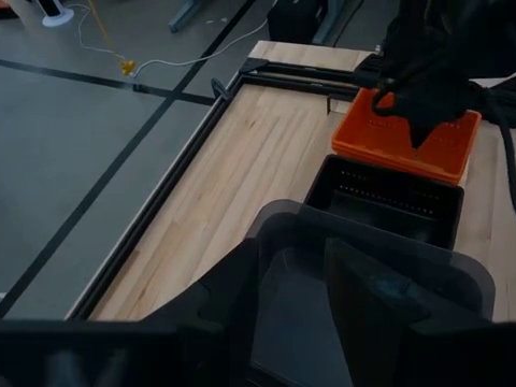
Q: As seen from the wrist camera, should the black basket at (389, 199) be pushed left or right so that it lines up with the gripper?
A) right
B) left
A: B
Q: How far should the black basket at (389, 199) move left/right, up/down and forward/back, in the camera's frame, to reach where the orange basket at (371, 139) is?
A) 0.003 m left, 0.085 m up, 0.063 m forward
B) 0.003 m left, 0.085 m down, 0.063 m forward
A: A
